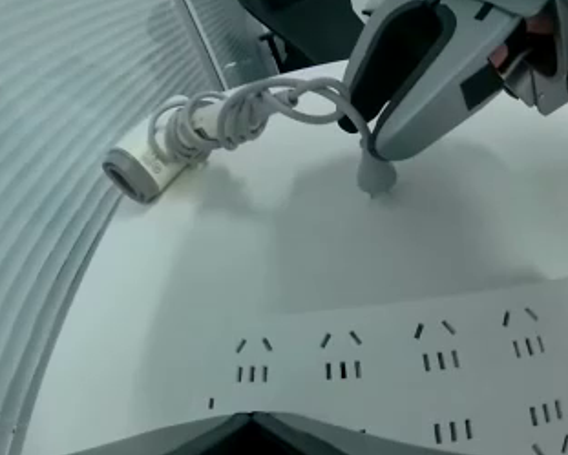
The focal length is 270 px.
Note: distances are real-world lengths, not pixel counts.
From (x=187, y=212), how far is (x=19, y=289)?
0.686ft

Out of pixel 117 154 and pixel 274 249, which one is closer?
pixel 274 249

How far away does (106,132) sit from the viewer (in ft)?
1.235

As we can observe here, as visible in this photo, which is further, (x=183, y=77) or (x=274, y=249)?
(x=183, y=77)

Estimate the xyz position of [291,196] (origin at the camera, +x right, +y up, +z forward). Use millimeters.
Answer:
(6, 26, 229)

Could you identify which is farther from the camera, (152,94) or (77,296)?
(152,94)

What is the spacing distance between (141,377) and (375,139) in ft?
0.691

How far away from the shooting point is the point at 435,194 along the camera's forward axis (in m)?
0.193

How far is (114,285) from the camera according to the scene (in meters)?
0.214

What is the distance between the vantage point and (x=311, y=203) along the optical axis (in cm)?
21.8

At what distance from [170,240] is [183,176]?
10.1 cm

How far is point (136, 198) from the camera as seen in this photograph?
0.929 ft

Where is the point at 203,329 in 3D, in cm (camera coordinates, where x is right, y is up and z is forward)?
(-5.2, -6.6, 16.4)

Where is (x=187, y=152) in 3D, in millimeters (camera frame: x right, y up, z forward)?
(-93, 76, 262)

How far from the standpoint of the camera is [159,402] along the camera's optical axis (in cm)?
13.6

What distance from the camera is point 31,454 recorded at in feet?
0.388

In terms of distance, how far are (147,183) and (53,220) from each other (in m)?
0.142

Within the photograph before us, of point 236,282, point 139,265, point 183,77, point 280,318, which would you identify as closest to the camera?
point 280,318

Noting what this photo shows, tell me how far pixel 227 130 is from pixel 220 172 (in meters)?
0.075

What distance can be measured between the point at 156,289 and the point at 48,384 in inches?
5.26

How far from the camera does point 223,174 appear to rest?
281 mm

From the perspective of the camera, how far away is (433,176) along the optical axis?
0.206 meters

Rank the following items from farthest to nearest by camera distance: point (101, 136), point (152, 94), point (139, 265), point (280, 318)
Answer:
point (152, 94), point (101, 136), point (139, 265), point (280, 318)
